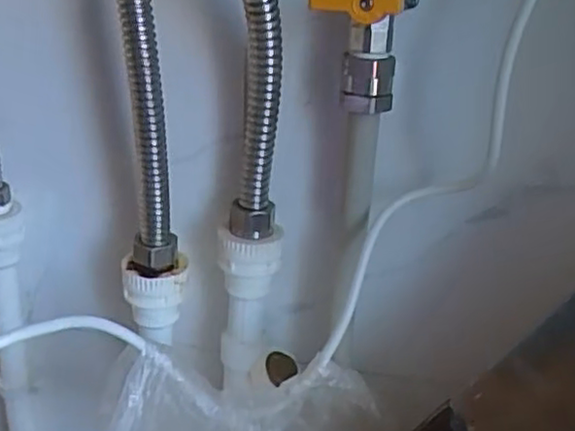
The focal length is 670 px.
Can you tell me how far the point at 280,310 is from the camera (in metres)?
0.498

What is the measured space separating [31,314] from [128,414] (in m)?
0.186

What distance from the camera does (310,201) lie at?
1.532ft

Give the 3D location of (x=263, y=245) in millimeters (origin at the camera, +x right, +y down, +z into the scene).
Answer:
(-15, 20, 441)

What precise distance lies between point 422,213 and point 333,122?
8.3 centimetres

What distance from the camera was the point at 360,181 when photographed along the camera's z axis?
1.383 ft

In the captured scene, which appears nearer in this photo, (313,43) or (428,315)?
(313,43)

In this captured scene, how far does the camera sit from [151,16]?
1.281 ft

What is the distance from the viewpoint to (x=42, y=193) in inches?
20.55

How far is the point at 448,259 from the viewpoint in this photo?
18.09 inches

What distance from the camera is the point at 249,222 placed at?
441mm

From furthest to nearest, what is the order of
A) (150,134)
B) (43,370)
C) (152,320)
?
1. (43,370)
2. (152,320)
3. (150,134)

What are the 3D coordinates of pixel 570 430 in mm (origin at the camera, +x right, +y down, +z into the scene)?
(165, 126, 378)

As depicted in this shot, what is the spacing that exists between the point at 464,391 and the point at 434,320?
101 millimetres

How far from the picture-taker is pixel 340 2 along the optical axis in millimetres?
357

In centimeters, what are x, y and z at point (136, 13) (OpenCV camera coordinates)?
(-8.4, -11.3, 38.4)

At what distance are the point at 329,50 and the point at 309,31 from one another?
17mm

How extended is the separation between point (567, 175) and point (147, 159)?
0.269 metres

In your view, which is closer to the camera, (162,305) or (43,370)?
(162,305)

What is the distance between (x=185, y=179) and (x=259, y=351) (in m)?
0.133

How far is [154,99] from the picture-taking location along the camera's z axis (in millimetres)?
407

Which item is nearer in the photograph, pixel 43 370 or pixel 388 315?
pixel 388 315

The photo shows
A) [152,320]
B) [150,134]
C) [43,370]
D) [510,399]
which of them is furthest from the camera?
[43,370]
